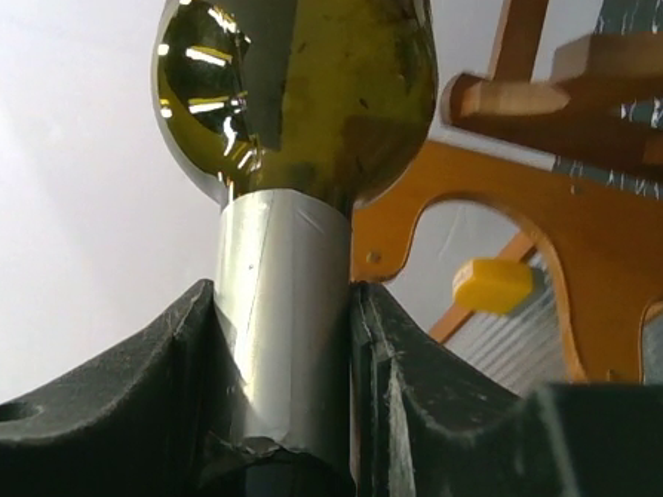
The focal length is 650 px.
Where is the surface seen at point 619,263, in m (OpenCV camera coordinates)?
(0.171, 0.009, 0.386)

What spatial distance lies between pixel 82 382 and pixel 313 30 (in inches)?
3.46

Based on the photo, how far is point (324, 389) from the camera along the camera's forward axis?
0.12 metres

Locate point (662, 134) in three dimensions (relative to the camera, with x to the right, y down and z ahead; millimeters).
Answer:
(179, -62, 347)

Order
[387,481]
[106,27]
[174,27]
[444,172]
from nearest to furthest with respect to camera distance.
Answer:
1. [387,481]
2. [174,27]
3. [444,172]
4. [106,27]

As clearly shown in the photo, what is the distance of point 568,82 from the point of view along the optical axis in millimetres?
235

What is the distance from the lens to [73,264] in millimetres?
758

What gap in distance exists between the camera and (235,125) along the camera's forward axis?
13.7 centimetres

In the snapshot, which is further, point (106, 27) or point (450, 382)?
point (106, 27)

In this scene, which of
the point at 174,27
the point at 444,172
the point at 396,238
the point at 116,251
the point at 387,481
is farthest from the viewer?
the point at 116,251

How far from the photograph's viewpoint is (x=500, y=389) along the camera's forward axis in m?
0.09

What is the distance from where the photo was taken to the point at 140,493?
0.08 meters

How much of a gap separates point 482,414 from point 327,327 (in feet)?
0.19

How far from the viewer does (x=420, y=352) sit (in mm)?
99

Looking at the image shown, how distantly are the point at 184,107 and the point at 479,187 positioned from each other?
0.27 meters

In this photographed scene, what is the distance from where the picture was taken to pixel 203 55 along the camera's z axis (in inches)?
5.40

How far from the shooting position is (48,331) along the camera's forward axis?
77.3 cm

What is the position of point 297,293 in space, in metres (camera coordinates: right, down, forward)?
(-0.007, 0.009, 0.126)

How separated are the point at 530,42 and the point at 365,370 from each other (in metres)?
0.29

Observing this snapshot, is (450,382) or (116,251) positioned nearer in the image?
(450,382)

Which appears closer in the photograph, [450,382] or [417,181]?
[450,382]

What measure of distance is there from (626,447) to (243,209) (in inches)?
4.21

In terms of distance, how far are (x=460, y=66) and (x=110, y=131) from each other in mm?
416
